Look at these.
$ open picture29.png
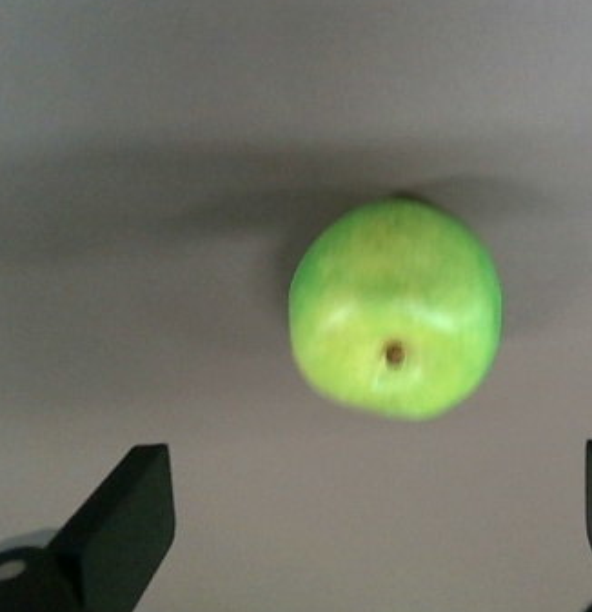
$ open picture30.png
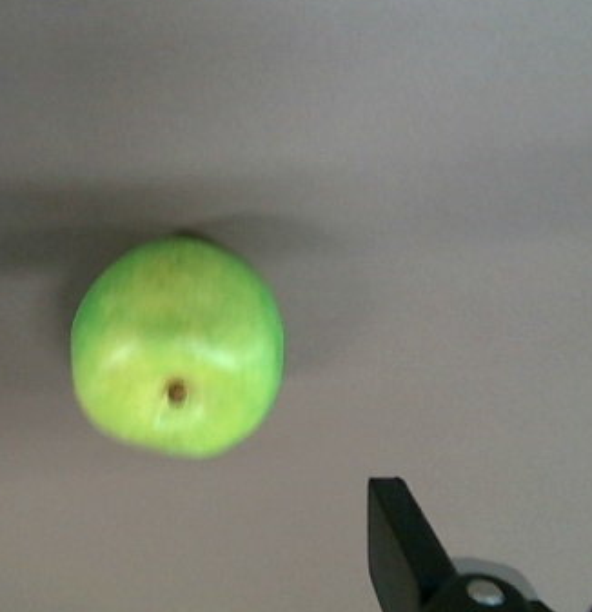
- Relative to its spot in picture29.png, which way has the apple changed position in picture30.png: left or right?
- left
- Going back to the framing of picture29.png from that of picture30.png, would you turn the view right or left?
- left
